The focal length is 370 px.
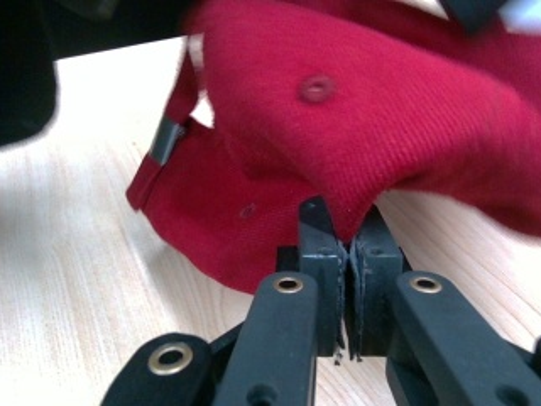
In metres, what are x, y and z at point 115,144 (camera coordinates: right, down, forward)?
(-0.114, -0.043, 0.283)

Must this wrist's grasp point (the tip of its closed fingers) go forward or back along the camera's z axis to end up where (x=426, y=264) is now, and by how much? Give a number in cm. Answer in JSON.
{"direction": "forward", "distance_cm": 9.4}

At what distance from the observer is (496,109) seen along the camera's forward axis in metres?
0.076

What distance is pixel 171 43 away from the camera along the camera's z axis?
40.0 cm

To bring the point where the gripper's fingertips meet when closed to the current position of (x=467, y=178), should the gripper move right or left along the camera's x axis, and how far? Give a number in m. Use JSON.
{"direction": "right", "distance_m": 0.028}

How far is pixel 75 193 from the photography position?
24.8 centimetres

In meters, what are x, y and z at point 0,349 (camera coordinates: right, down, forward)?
(-0.123, 0.067, 0.178)

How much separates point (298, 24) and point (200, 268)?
0.126 metres

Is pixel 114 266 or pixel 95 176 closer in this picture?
pixel 114 266

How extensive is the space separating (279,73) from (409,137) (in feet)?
0.111

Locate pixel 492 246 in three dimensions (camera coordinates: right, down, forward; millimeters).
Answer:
(136, 27, 213)

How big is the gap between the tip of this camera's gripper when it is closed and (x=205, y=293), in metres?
0.107

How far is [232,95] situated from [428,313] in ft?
0.218

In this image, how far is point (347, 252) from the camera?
3.46 inches

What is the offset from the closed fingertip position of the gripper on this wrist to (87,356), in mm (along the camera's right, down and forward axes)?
(-102, 62, 64)

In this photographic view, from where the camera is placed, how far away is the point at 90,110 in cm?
31.3

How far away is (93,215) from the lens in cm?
23.4

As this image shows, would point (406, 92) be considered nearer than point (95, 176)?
Yes

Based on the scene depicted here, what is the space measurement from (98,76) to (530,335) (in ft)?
1.264

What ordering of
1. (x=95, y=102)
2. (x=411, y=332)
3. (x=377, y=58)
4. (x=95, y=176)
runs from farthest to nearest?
1. (x=95, y=102)
2. (x=95, y=176)
3. (x=377, y=58)
4. (x=411, y=332)

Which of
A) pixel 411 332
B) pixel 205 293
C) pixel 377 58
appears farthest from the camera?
pixel 205 293

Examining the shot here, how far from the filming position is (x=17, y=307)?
19.3 centimetres

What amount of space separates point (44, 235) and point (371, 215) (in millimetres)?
203

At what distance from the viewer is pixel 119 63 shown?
36.9cm

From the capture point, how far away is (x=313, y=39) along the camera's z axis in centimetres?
8.7

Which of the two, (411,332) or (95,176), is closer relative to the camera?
(411,332)
